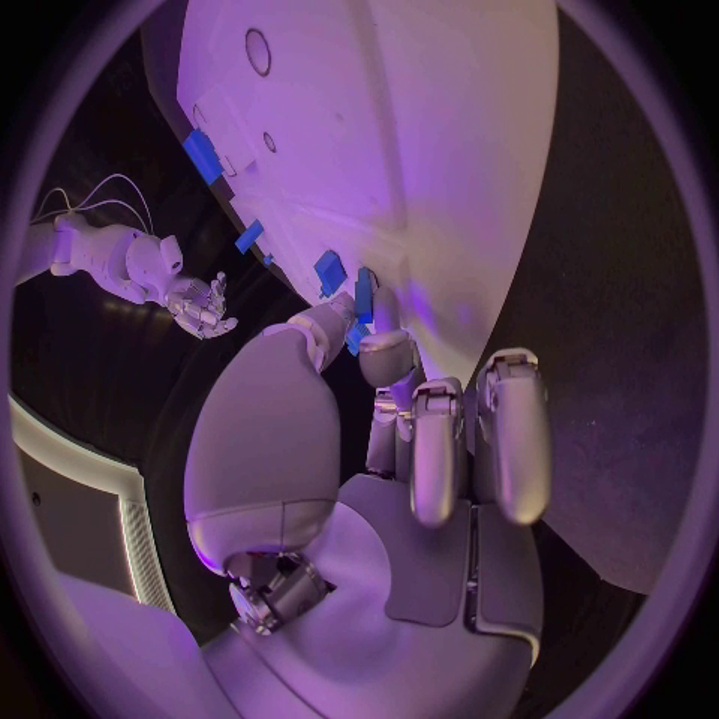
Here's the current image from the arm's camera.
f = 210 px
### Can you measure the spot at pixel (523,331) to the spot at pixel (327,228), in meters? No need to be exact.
Best guess: 0.13 m.

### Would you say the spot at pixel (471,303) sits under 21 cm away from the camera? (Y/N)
Y.

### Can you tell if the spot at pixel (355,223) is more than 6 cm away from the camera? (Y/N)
Y.

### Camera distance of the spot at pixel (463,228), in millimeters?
62 mm from the camera.

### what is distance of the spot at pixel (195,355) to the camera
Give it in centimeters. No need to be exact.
It's about 81 cm away.

